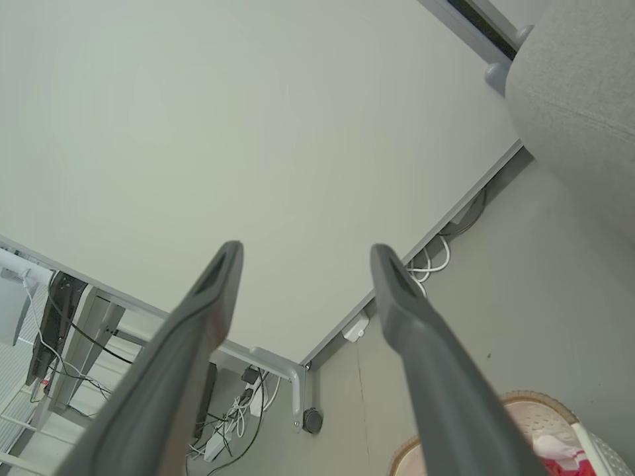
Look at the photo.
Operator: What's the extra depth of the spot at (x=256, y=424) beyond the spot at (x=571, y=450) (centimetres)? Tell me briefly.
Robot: That's about 93.8 centimetres.
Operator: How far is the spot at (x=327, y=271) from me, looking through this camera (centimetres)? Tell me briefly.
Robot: The depth is 87.5 centimetres.
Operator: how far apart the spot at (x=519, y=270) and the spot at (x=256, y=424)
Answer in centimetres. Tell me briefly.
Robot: Approximately 115.5 centimetres.
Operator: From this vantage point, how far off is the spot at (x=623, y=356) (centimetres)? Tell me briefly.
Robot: It's about 43.5 centimetres away.
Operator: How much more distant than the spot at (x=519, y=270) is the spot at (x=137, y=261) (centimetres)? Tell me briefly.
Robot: 19.7 centimetres.
